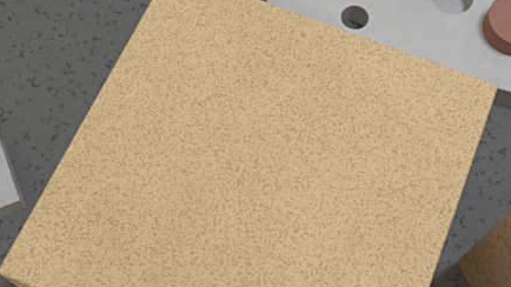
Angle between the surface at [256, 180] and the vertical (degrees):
90°
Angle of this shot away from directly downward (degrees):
25°
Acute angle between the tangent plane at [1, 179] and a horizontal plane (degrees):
0°
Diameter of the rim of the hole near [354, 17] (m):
0.016 m
